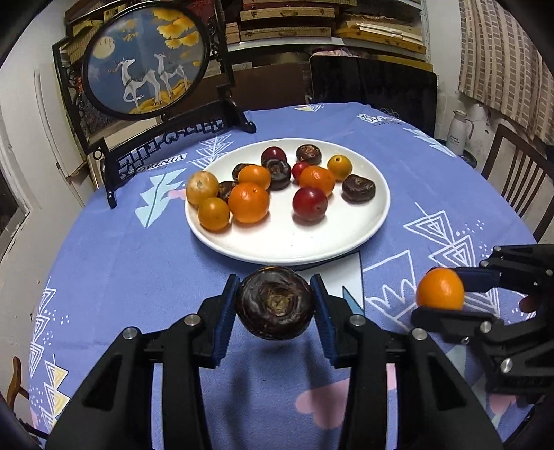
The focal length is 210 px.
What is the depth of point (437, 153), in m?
0.336
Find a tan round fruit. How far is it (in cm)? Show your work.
Position in the image: (203, 186)
Edge pixels: (186, 194), (217, 179)
Size in pixels = √((217 − 186)² + (194 − 179)²) = 34 px
Actual size ≈ 4.1 cm
Depth = focal length × actual size / size in pixels = 210 × 4.1 / 34 = 25.3 cm
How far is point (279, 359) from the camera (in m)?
0.146
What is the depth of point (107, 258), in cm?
24.5
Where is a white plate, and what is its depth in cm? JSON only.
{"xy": [281, 241], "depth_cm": 22.6}
